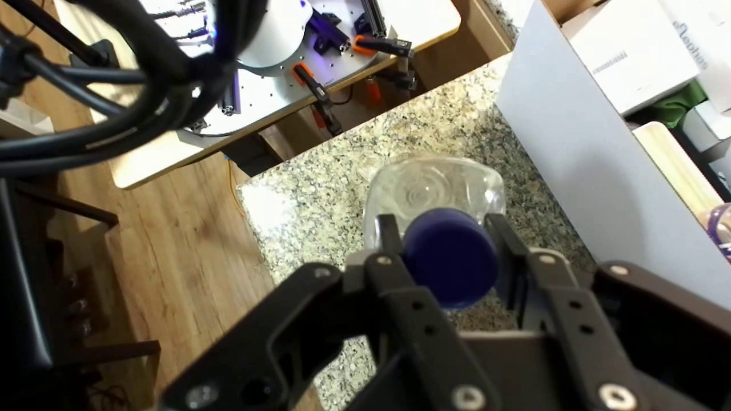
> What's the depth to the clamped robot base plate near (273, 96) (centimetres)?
72.3cm
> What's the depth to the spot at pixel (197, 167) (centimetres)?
167.5cm
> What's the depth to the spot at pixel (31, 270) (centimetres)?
110.3cm
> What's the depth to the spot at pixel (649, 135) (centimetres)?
50.1cm
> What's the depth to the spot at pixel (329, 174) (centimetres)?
70.1cm
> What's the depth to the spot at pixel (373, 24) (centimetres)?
71.9cm
